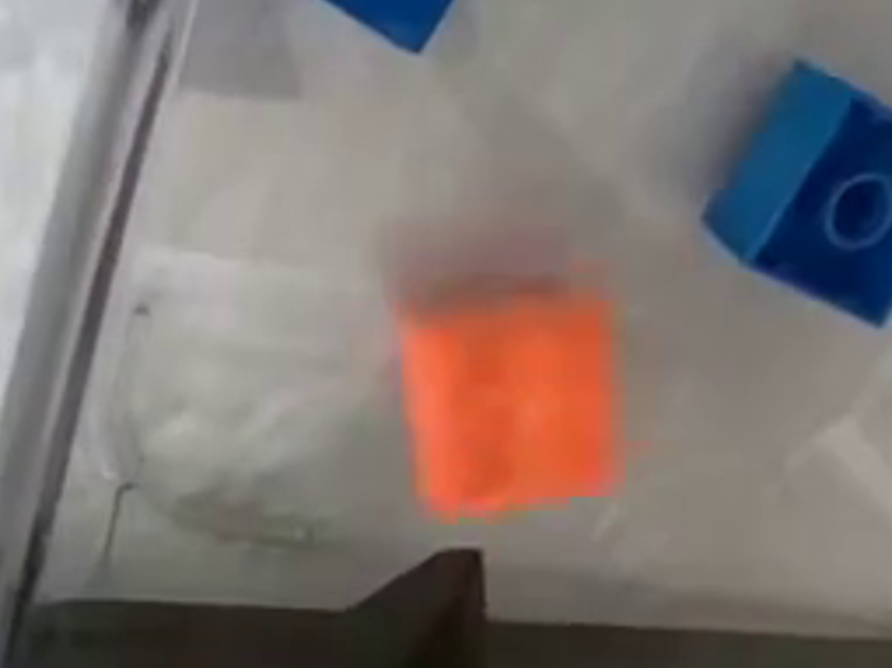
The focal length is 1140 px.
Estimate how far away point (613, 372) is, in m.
0.228
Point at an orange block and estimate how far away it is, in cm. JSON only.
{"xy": [505, 358], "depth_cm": 20.4}
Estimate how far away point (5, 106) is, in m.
0.168
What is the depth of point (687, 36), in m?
0.196
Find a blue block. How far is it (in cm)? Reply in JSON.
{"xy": [837, 204], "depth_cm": 19.0}
